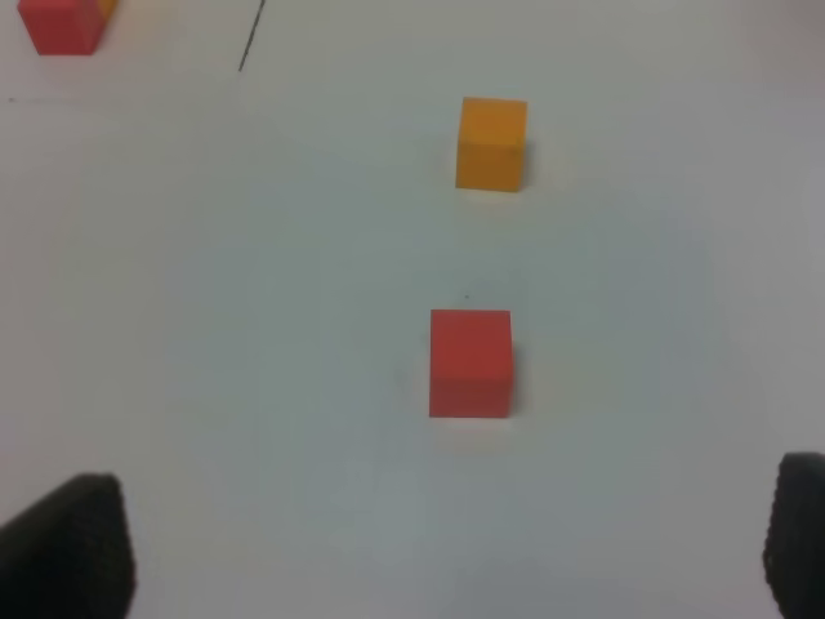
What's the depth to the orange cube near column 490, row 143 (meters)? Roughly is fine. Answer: 0.48 m or so.
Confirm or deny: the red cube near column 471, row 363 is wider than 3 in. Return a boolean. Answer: false
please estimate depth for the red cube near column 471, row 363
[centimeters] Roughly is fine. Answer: It's about 37 cm away.
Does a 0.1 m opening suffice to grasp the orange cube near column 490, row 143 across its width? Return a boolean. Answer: true
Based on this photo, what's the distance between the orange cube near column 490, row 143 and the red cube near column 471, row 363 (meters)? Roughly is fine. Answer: About 0.16 m.
